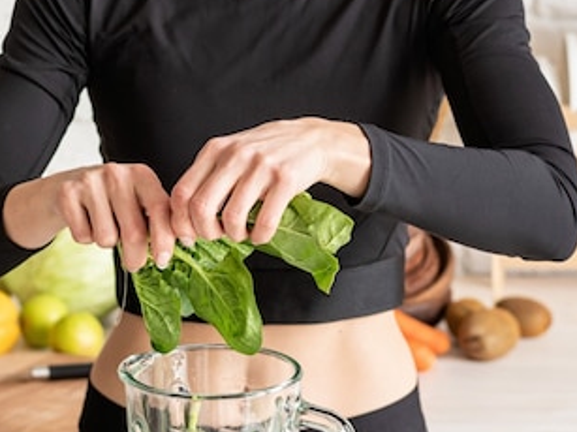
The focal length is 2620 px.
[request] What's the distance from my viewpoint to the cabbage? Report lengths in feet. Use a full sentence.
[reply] The camera's distance to the cabbage comes out to 10.6 feet.
